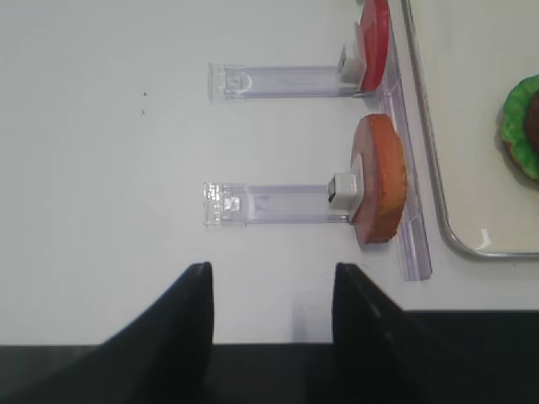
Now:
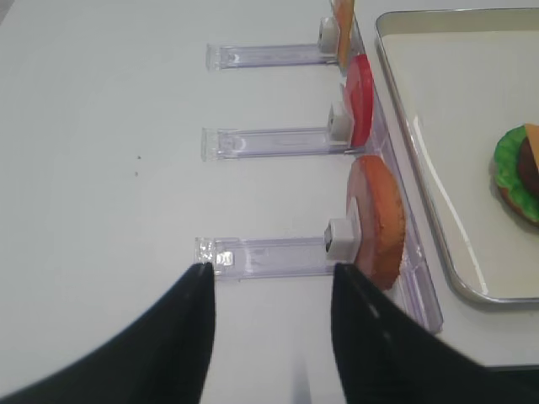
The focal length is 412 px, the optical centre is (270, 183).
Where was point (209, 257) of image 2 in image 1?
[217, 201]
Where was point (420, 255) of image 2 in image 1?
[418, 207]
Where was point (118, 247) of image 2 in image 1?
[129, 188]
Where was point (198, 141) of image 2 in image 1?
[204, 79]
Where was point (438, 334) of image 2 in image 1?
[426, 281]
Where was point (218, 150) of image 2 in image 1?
[225, 88]
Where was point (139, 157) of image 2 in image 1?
[144, 94]
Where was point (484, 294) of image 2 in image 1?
[474, 247]
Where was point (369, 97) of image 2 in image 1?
[384, 43]
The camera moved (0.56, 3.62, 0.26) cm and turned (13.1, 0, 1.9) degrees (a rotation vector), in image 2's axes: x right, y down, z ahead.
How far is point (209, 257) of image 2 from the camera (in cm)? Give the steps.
Same point in image 1: (217, 201)
Lens distortion: small
With the camera's turn undone = (217, 201) rotated by (-13.1, 0, -1.9) degrees = (217, 300)
Shift in y = 300 - 257 = 43 px
Pixels from centre = 300 - 183 = 117 px
Depth = (focal length * move down - pixels from centre * move ahead) / shift = (412 * 3.62 - 117 * 0.26) / 43 = (1491.44 - 30.42) / 43 = 1461.02 / 43 = 34.0 cm
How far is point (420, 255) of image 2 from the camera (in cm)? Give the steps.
Same point in image 1: (418, 207)
Lens distortion: small
With the camera's turn undone = (418, 207) rotated by (-13.1, 0, -1.9) degrees = (426, 299)
Shift in y = 299 - 255 = 44 px
Pixels from centre = 299 - 183 = 116 px
Depth = (focal length * move down - pixels from centre * move ahead) / shift = (412 * 3.62 - 116 * 0.26) / 44 = (1491.44 - 30.16) / 44 = 1461.28 / 44 = 33.2 cm
